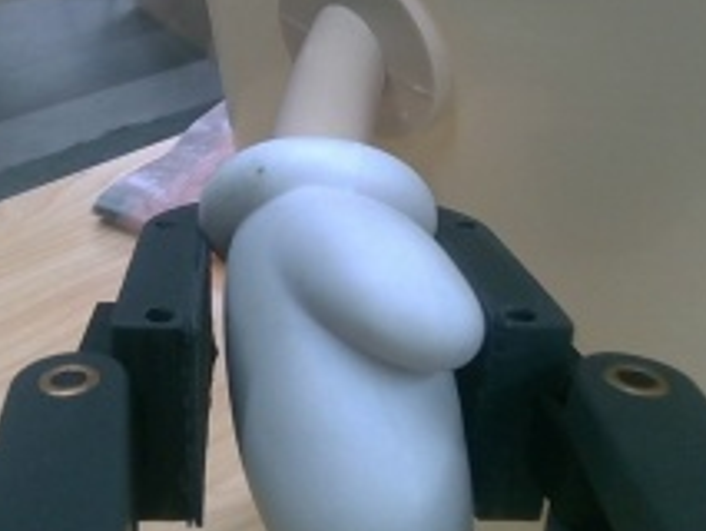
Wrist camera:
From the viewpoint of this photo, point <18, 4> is 2017 millimetres away.
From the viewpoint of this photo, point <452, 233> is 99 millimetres away.
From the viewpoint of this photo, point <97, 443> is 59 millimetres away.
